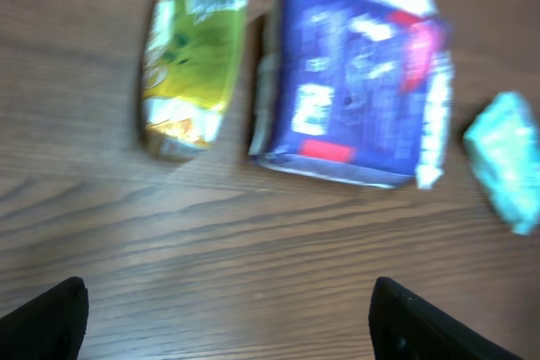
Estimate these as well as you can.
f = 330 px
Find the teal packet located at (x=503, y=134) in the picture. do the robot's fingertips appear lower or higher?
Lower

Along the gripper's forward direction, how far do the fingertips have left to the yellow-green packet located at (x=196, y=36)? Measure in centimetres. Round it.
15

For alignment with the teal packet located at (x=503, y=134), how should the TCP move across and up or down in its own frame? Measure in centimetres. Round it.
28 to the right; 3 down

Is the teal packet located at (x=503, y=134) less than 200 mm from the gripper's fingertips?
No

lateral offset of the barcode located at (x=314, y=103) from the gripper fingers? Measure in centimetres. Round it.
6 to the right

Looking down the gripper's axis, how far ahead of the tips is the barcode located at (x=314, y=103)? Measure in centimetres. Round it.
15

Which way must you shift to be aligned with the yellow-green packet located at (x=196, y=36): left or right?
left

